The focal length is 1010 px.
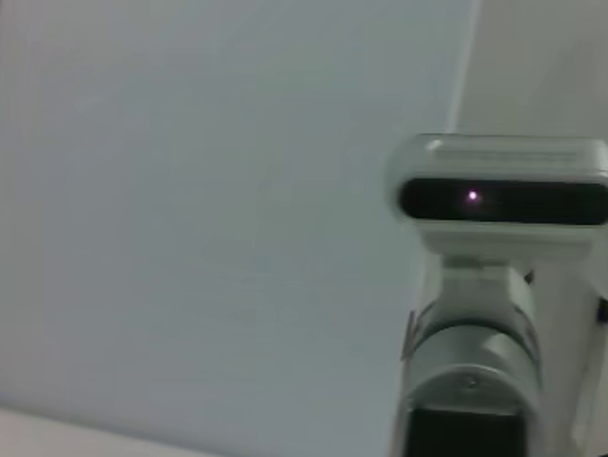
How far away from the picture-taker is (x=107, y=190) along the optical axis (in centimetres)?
82.2

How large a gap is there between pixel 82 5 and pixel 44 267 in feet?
0.691

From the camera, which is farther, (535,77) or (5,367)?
(535,77)

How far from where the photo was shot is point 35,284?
2.742 ft

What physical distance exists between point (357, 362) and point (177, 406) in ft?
0.496

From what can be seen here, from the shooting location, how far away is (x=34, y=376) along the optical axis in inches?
33.21

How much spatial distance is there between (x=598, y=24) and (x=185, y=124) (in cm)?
107.8

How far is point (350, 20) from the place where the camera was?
2.591ft

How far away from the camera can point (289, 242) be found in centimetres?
81.2

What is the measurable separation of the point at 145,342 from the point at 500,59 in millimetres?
1051

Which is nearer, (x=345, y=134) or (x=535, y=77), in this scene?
(x=345, y=134)

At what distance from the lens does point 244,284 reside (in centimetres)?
81.8

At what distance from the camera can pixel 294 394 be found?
824 mm

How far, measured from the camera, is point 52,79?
2.682 ft

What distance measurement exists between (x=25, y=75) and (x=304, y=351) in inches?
12.23

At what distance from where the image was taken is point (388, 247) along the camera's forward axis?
2.641 feet

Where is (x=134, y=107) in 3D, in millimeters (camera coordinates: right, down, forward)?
(-134, -96, 813)

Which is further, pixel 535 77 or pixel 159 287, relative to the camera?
pixel 535 77

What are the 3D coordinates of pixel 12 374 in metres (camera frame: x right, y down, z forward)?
(-0.237, 0.119, 0.845)

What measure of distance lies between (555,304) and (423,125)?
3.411ft

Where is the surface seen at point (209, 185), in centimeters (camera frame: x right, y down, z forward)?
(-7.6, -3.4, 81.3)
